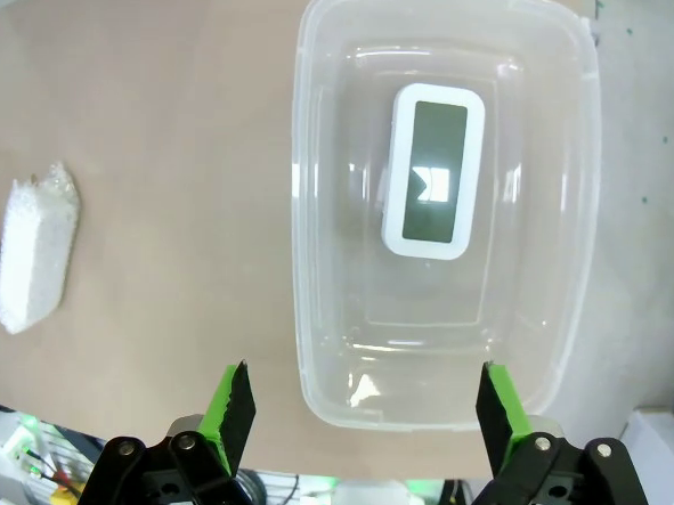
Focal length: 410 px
Need depth of point (506, 115) from the camera.
337 millimetres.
Distance of the unwrapped clock @ (433, 185) from the lens?
310 millimetres.
Report the depth value at point (286, 51).
337 millimetres.
Camera distance of point (105, 344)?
430 millimetres.
Compute the depth of point (201, 209) in camera coordinates.
379 millimetres.
Distance of point (657, 225) from the lens?
1132 millimetres.
How far off is point (154, 392) from whoever took this picture?
441 millimetres.
